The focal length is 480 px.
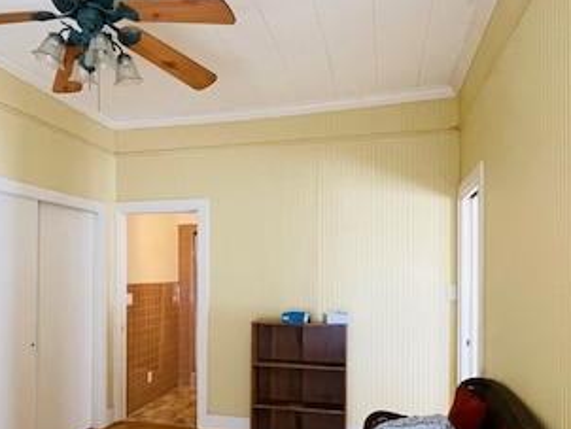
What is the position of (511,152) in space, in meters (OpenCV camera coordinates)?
(1.01, -0.26, 2.30)

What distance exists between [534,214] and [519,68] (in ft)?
2.19

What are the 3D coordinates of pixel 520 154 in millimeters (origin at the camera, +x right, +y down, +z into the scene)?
(981, -238, 2152)

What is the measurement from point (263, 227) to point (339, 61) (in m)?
1.47

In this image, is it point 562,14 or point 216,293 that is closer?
point 562,14

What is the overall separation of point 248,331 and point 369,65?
229 cm

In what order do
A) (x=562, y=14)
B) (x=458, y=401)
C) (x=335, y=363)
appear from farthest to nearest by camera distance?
(x=335, y=363)
(x=458, y=401)
(x=562, y=14)

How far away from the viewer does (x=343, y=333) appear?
12.3 ft

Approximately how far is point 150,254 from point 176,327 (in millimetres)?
1142

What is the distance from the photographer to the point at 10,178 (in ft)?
10.3

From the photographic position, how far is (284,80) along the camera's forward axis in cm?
358

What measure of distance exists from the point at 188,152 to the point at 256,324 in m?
1.65

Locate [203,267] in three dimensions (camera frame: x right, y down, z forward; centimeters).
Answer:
(-75, 49, 418)

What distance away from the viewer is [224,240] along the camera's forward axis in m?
4.17

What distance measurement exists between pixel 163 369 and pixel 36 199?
8.61 feet

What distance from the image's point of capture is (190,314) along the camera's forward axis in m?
5.81

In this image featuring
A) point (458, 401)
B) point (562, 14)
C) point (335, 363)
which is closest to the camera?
point (562, 14)

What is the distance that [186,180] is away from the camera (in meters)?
4.27

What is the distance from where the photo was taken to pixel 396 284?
151 inches

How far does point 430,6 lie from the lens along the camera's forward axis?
2.69 m

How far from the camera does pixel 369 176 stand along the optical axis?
156 inches

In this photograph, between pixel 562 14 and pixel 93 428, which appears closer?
pixel 562 14

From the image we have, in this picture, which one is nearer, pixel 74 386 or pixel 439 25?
pixel 439 25
